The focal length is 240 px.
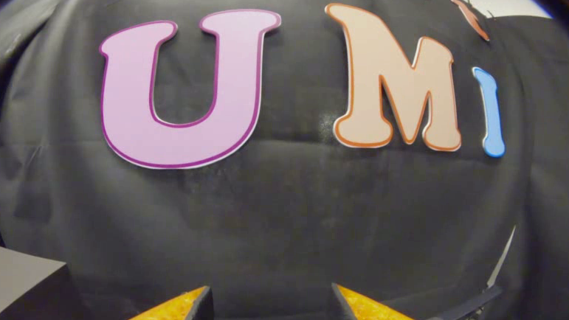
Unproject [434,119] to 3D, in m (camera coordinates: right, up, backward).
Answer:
(0.280, 0.099, -0.390)

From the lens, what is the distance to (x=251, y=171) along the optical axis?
13.77 inches

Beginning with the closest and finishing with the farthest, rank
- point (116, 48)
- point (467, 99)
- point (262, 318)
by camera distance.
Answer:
point (116, 48)
point (262, 318)
point (467, 99)

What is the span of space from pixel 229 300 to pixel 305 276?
14.7 cm

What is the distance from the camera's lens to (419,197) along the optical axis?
1.311 ft

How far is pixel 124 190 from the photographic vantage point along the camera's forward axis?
32.7cm

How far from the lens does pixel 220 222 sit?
13.74 inches

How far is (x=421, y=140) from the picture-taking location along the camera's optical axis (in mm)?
391

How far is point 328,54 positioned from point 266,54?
9.7 cm

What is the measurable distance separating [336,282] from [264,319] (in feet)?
0.545

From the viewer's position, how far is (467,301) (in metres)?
0.471

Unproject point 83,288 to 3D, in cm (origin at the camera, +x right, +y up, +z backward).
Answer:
(-43.5, -28.8, -30.3)

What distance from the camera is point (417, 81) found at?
37.4 centimetres

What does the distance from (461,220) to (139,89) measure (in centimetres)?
70.2

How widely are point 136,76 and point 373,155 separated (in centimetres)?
41.2

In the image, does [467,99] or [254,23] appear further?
[467,99]

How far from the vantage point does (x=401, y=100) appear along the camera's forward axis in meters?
0.366

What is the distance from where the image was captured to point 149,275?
1.099ft

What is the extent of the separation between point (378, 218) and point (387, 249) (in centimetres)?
8.1

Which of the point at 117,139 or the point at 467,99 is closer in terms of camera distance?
the point at 117,139

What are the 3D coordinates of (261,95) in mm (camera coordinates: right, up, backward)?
(-32, 110, -343)

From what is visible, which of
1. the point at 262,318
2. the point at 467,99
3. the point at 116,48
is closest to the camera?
the point at 116,48

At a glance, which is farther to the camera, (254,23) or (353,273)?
(353,273)
